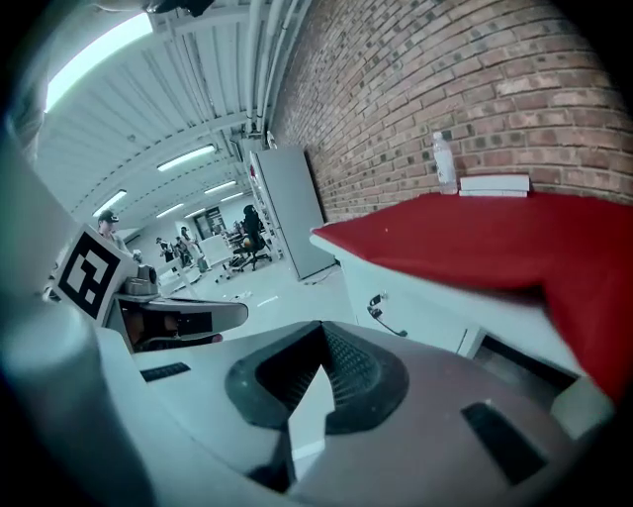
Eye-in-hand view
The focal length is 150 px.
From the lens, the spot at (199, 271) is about 3.46 m away.
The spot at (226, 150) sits 2.94 m from the camera.
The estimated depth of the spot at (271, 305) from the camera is 1.42 m.
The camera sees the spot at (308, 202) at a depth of 1.58 m.
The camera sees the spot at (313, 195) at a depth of 1.59 m.
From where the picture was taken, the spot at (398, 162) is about 0.66 m away.
